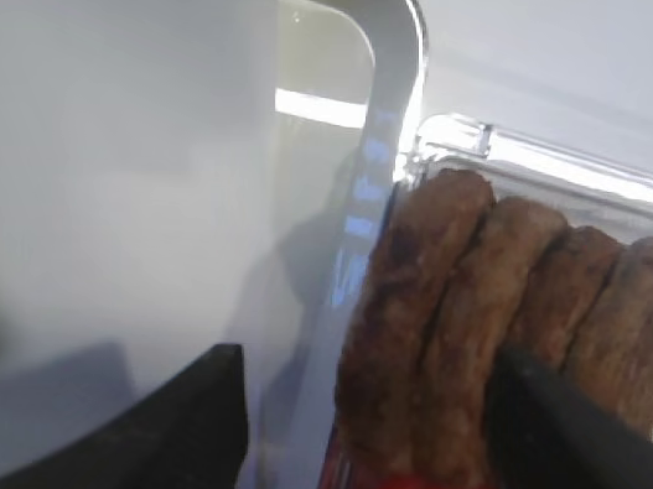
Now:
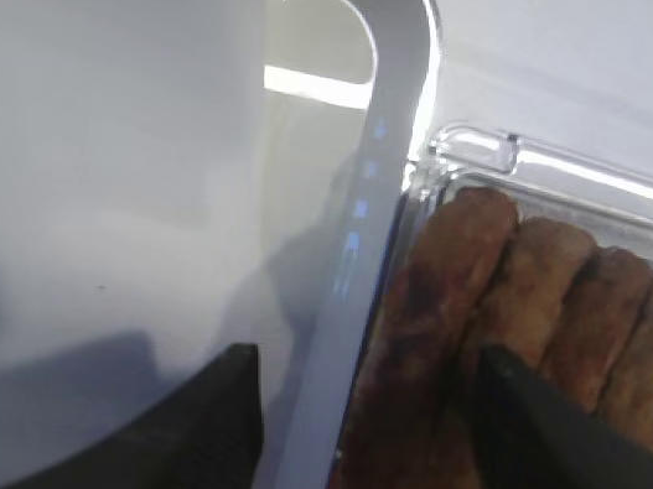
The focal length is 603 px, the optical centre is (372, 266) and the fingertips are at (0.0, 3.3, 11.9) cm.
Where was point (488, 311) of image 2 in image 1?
[464, 270]
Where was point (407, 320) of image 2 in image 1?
[389, 269]
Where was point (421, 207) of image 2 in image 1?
[411, 190]
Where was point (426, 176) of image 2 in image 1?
[415, 163]
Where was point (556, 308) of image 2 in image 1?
[524, 269]
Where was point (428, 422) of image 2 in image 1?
[413, 365]
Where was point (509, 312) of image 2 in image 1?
[482, 271]
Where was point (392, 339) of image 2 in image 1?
[377, 285]
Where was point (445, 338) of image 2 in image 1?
[423, 286]
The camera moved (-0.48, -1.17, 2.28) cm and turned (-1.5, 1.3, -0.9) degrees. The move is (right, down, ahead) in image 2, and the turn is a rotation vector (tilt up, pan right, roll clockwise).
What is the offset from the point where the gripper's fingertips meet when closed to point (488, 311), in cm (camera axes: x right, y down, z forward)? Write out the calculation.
In image 1: (464, 270)
Lens distortion: small
Corrected for the turn = (464, 270) rotated by (1.5, -1.3, 0.9) degrees = (450, 256)
Shift in y = 256 - 311 = -55 px
Pixels from centre = 256 - 266 = -10 px
Depth = (focal length * move down - pixels from centre * move ahead) / shift = (603 * (-1.17) - (-10) * 2.28) / (-55) = (-705.51 - (-22.8)) / (-55) = -682.71 / (-55) = 12.4 cm
Right of the camera = (x - centre x) * depth / focal length = (488 - 372) * 12.4 / 603 = 2.4 cm
Down from the camera = (y - centre y) * depth / focal length = (311 - 266) * 12.4 / 603 = 0.9 cm
From the fingertips = (right, down, depth) - fingertips = (2.4, 0.9, 12.4) - (0.0, 3.3, 11.9) = (2.4, -2.4, 0.5) cm
Is that point where the fingertips would close? no
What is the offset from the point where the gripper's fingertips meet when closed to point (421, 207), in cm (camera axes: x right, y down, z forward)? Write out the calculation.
In image 1: (411, 190)
Lens distortion: small
Corrected for the turn = (411, 190) rotated by (1.5, -1.3, 0.9) degrees = (399, 175)
Shift in y = 175 - 207 = -32 px
Pixels from centre = 175 - 266 = -91 px
Depth = (focal length * move down - pixels from centre * move ahead) / shift = (603 * (-1.17) - (-91) * 2.28) / (-32) = (-705.51 - (-207.48)) / (-32) = -498.03 / (-32) = 15.6 cm
Right of the camera = (x - centre x) * depth / focal length = (421 - 372) * 15.6 / 603 = 1.3 cm
Down from the camera = (y - centre y) * depth / focal length = (207 - 266) * 15.6 / 603 = -1.5 cm
From the fingertips = (right, down, depth) - fingertips = (1.3, -1.5, 15.6) - (0.0, 3.3, 11.9) = (1.3, -4.8, 3.7) cm
Is that point where the fingertips would close? no
